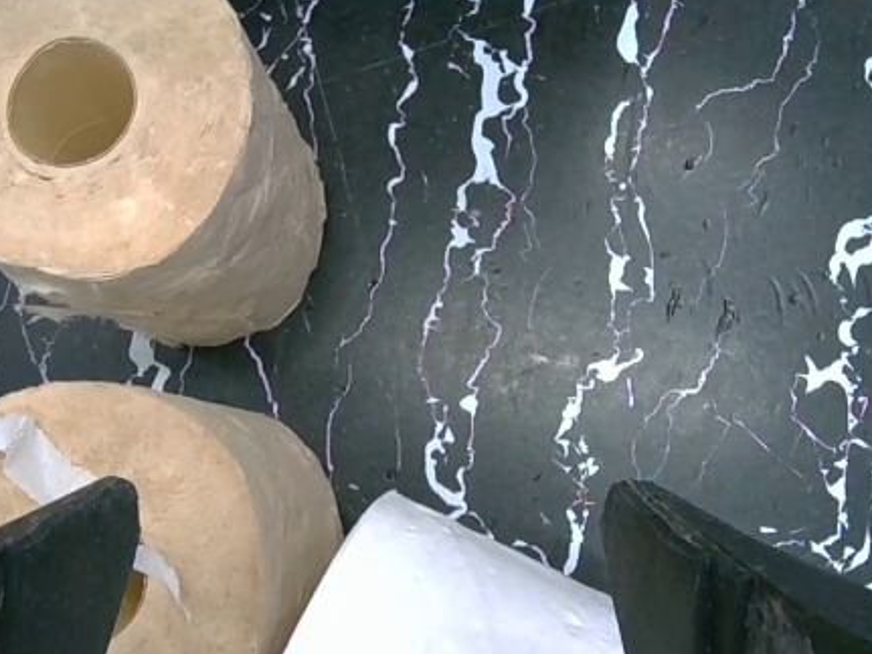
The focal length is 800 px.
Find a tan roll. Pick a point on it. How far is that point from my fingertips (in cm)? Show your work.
Where the fingertips would meet: at (368, 494), depth ~ 14.9 cm
Tan roll: at (94, 132), depth ~ 26.5 cm
Forward = object depth - fingertip depth = 26.5 - 14.9 = 11.6 cm
Right of the fingertips ~ -9.8 cm
Down from the fingertips ~ -10.8 cm
Straight-line distance = sqrt(forward**2 + right**2 + down**2) = sqrt(11.6**2 + (-9.8)**2 + (-10.8)**2) = 18.6 cm
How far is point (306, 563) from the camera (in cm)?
25.3
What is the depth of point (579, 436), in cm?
31.4
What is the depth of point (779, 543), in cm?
30.2
